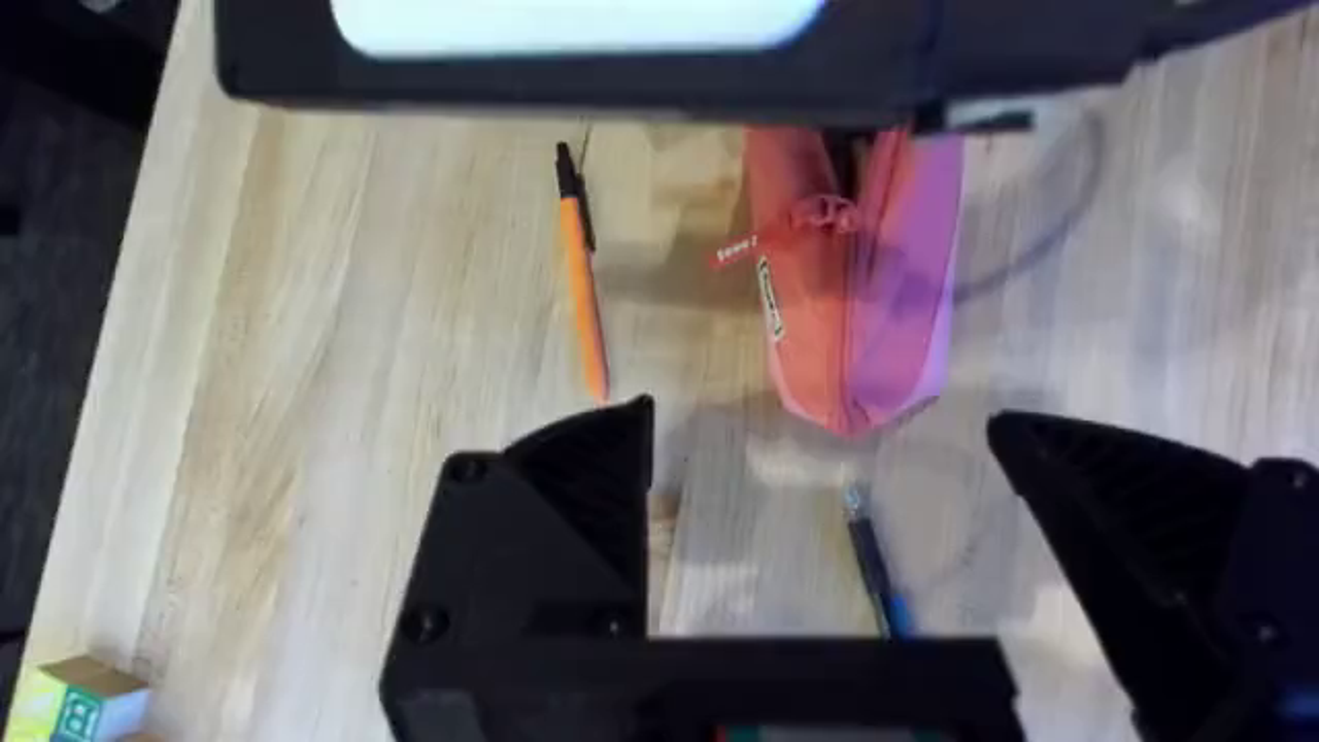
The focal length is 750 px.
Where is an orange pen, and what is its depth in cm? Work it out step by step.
Location: (573, 227)
Edges: (565, 144), (595, 396)
Apparent size = sqrt((595 - 565)^2 + (396 - 144)^2) = 254 px
Physical size ≈ 14.2 cm
Distance = focal length * physical size / apparent size = 750 * 14.2 / 254 = 41.9 cm
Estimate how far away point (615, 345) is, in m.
0.405
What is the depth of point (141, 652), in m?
0.459
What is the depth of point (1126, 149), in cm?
35.2
